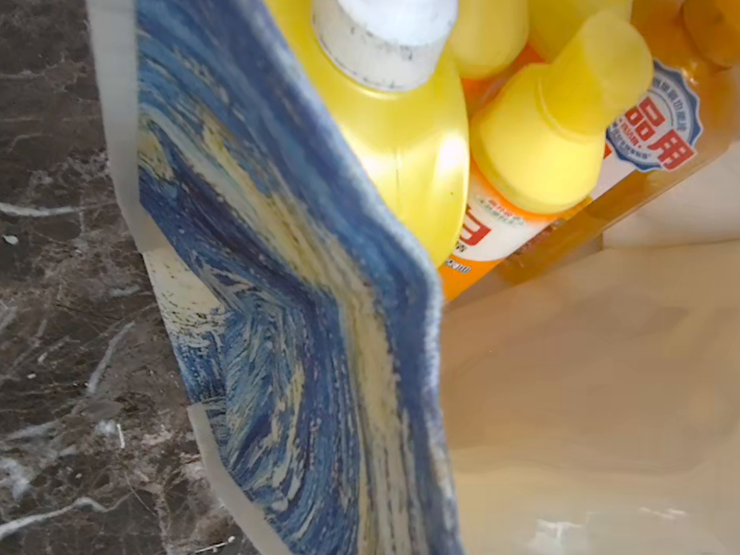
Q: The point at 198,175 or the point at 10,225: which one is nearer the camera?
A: the point at 198,175
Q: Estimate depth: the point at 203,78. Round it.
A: roughly 11cm
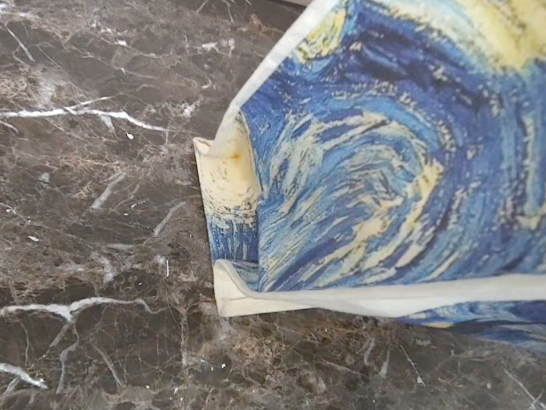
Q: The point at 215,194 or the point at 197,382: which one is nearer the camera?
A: the point at 197,382
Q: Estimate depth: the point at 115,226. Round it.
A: roughly 28cm
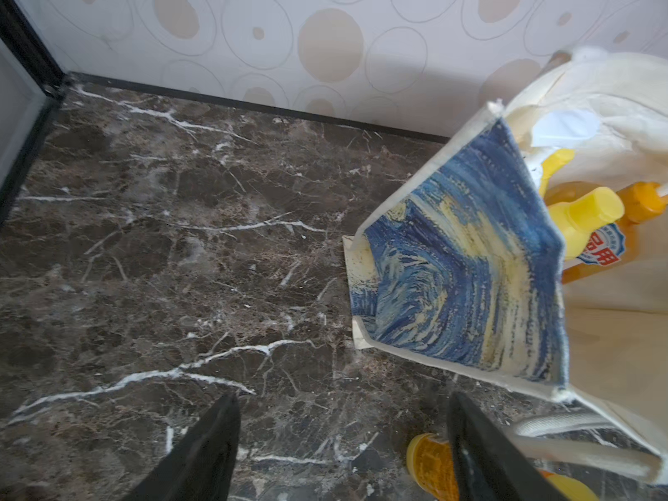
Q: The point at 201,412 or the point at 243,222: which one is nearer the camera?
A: the point at 201,412
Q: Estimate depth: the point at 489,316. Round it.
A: roughly 18cm
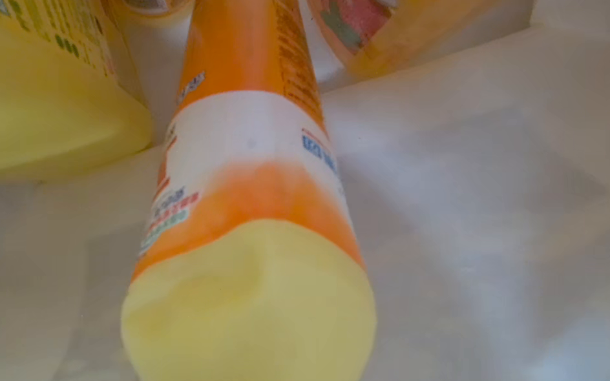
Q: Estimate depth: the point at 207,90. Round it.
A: roughly 12cm
